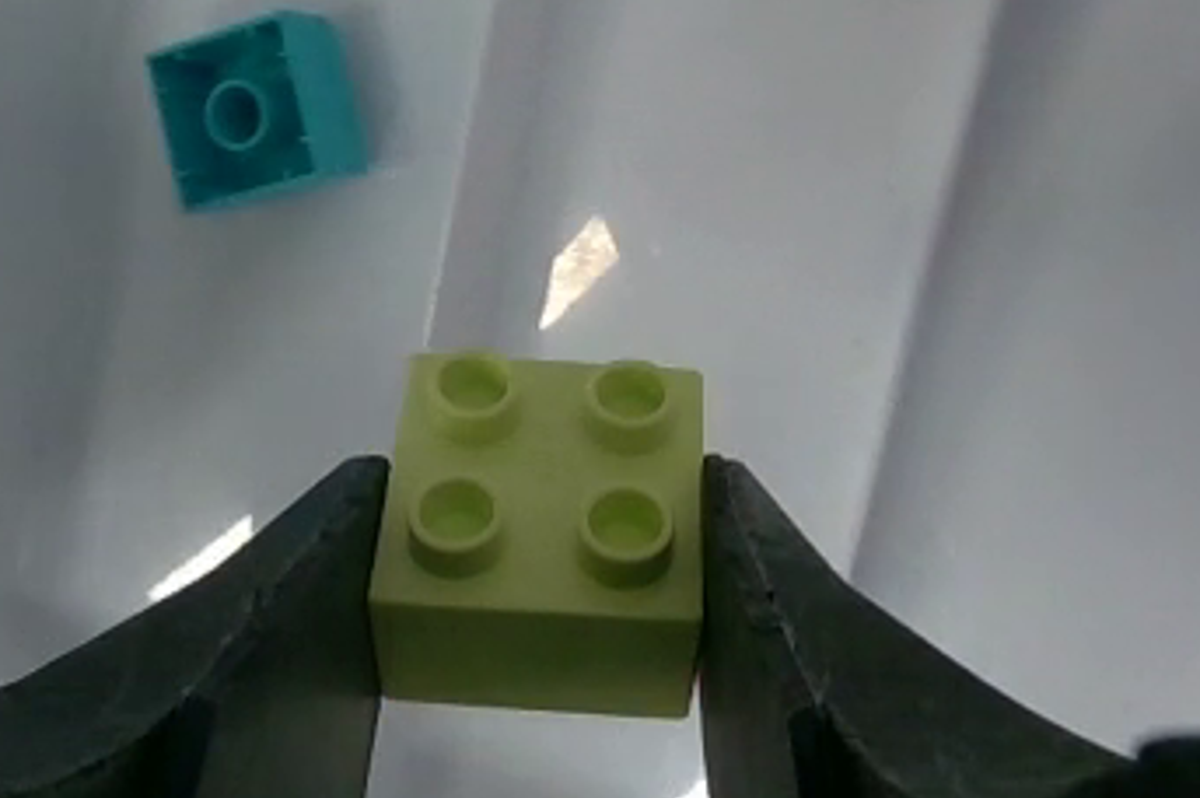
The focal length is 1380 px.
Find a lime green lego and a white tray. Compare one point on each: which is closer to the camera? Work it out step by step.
Lime green lego: at (537, 579), depth ≈ 12.7 cm
White tray: at (1110, 229), depth ≈ 23.2 cm
Comparison: 12.7 < 23.2
Closer: lime green lego
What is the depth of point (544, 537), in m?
0.130
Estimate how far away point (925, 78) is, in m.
0.239
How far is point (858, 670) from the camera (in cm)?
8.9
